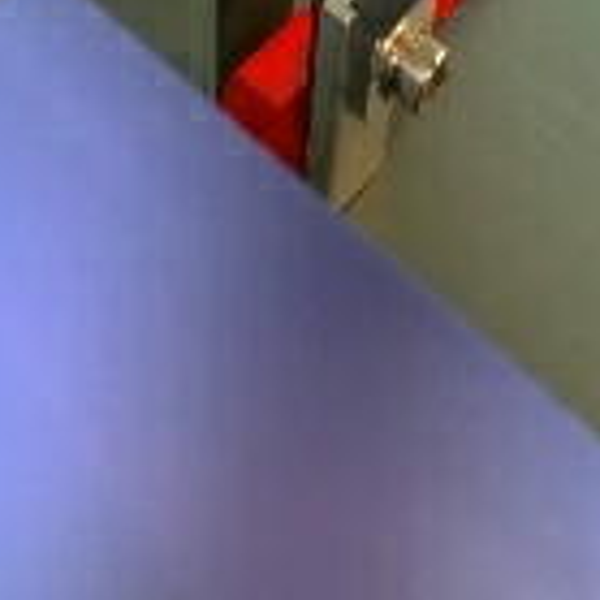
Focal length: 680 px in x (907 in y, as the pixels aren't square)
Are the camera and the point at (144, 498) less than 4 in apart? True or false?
True.
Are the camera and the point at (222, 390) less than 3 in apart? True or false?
True.
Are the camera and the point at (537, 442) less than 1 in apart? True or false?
False.
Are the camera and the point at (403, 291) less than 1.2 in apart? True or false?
False.
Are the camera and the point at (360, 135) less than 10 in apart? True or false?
True.
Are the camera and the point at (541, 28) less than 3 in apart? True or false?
False.
